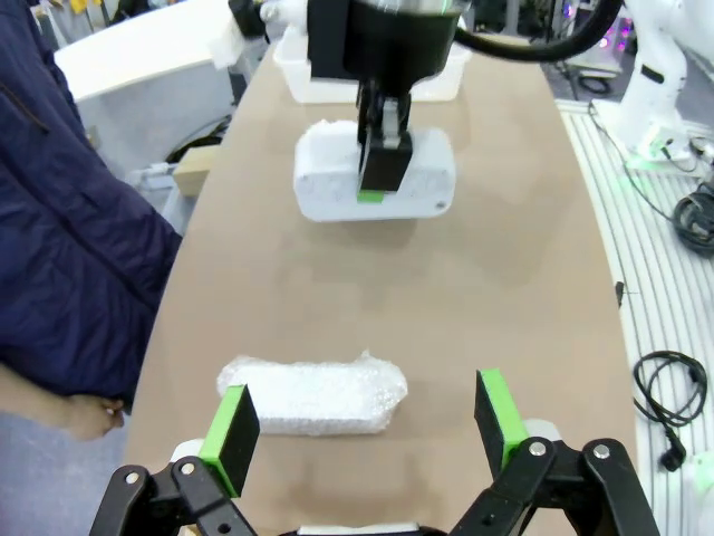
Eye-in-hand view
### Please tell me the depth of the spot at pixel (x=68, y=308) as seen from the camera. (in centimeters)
47.2 cm

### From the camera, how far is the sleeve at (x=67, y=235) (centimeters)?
46.0 cm

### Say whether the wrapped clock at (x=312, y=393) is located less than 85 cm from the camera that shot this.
yes

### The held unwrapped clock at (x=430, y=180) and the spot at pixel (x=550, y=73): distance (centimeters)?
247.6 cm

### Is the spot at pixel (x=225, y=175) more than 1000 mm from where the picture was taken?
no

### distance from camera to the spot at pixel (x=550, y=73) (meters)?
2.156 m

